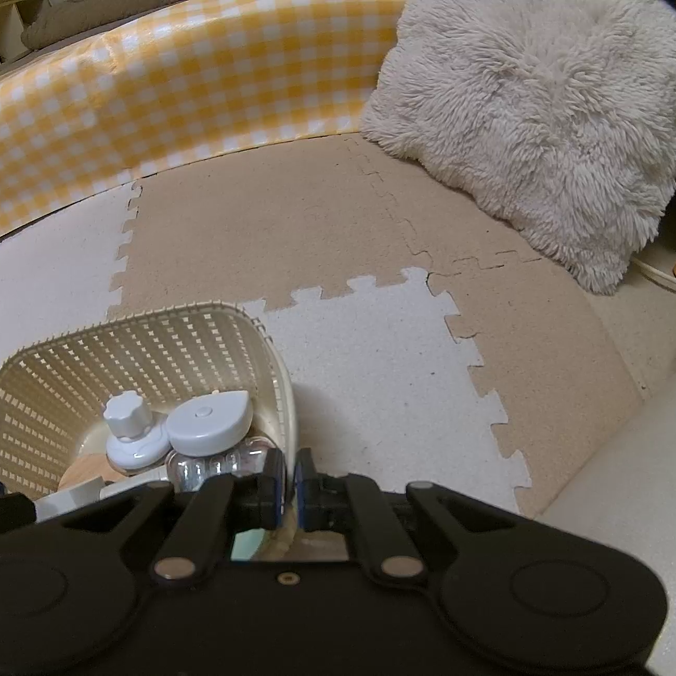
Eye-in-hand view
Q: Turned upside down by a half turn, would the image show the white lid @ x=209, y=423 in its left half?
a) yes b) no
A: b
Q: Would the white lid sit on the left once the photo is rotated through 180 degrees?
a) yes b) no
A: b
